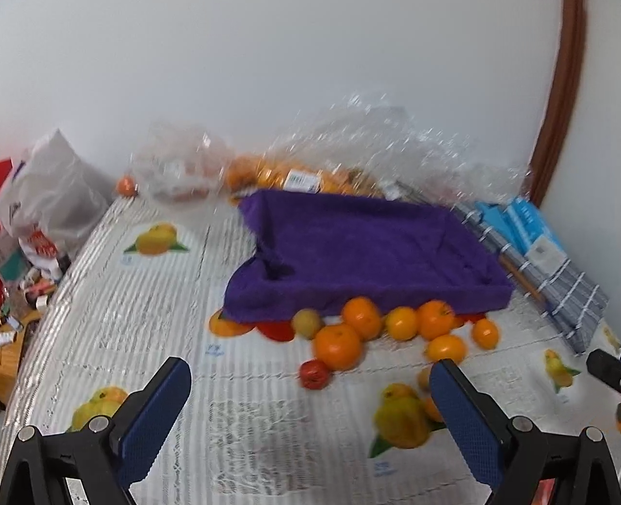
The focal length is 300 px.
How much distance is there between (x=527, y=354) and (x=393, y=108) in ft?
1.641

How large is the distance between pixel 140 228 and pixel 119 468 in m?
0.376

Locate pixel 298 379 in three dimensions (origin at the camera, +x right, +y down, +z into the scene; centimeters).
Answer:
(-1.0, 10.5, 22.9)

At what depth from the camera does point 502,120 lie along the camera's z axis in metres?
0.569

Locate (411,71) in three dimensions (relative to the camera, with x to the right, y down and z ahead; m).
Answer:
(0.203, -0.370, 0.497)

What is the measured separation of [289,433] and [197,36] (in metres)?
0.599

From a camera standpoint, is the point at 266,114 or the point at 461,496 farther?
the point at 266,114

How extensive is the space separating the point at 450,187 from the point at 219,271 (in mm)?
492

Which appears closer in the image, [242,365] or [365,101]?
[242,365]

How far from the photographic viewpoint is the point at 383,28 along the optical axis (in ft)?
1.441

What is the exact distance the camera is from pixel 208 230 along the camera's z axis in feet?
1.262

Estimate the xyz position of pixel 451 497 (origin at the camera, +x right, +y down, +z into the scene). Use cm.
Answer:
(10.9, 18.3, 14.9)

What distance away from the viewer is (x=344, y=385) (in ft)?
0.759

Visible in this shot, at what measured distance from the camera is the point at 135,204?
0.416 metres

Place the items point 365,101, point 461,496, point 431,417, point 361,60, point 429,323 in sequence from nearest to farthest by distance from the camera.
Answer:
1. point 461,496
2. point 431,417
3. point 429,323
4. point 361,60
5. point 365,101

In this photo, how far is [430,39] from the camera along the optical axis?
0.454 m

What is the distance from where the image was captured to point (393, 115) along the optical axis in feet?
1.773

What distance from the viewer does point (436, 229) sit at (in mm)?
445

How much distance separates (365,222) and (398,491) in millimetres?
367

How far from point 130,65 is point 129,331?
1.618 ft

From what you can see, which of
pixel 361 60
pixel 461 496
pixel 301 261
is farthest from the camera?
pixel 361 60

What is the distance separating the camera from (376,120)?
1.762 ft

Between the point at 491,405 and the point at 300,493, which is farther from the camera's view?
the point at 300,493
